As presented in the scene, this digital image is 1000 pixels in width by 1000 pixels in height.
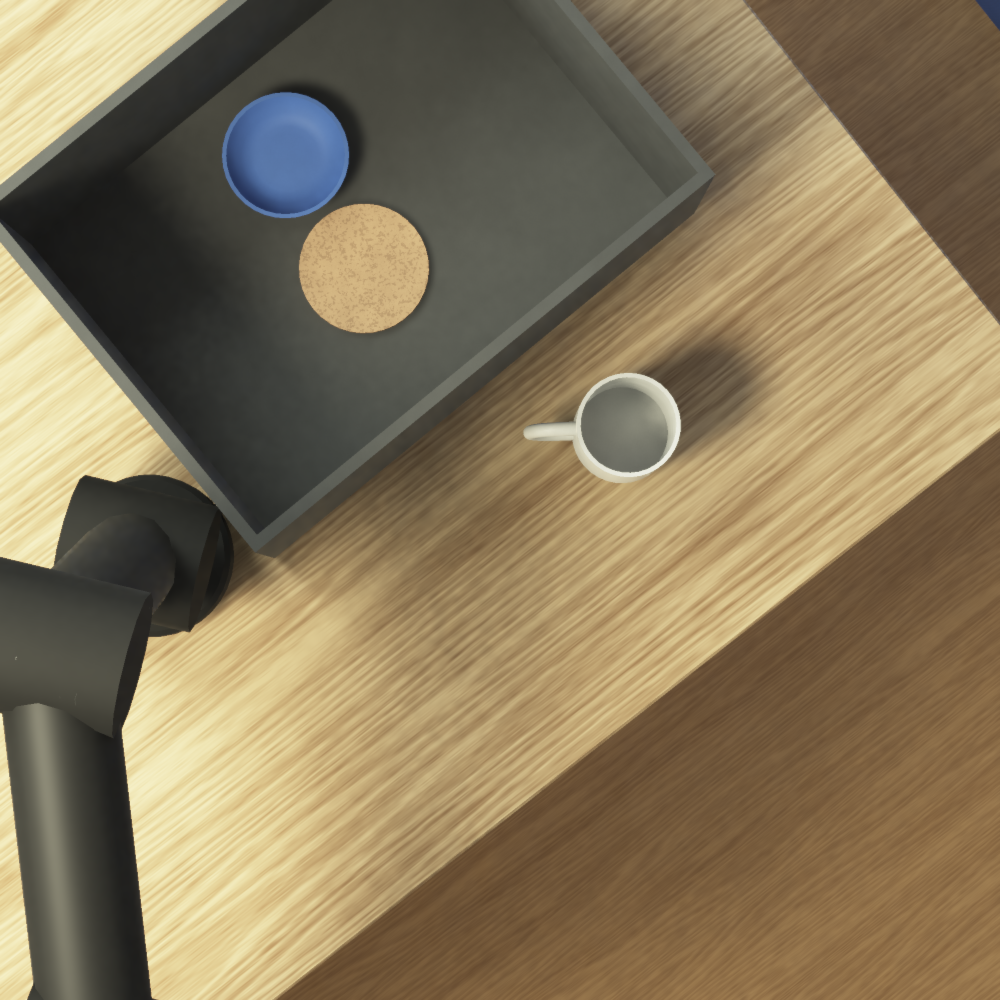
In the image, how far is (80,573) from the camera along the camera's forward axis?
1590mm

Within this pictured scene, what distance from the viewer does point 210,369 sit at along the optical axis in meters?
1.91

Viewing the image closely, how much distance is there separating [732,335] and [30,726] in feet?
2.14

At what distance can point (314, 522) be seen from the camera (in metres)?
1.89

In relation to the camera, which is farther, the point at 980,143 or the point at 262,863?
the point at 980,143

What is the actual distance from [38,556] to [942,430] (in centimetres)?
67.0

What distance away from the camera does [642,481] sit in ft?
6.29

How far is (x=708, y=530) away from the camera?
191.5 centimetres

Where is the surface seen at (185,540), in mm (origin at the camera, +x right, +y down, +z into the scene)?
(-214, 28, 1774)

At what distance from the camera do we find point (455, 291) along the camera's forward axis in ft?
6.29

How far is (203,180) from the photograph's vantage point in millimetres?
1919

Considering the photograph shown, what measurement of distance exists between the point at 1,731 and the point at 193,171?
1.423 ft

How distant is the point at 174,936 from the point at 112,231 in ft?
1.70

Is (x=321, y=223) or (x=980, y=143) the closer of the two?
(x=321, y=223)

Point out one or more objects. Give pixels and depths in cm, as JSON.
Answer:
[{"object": "mug", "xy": [619, 428], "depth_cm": 191.3}]

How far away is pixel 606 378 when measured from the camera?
183.4 cm

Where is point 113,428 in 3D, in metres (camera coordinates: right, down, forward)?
(-0.284, -0.052, 1.914)
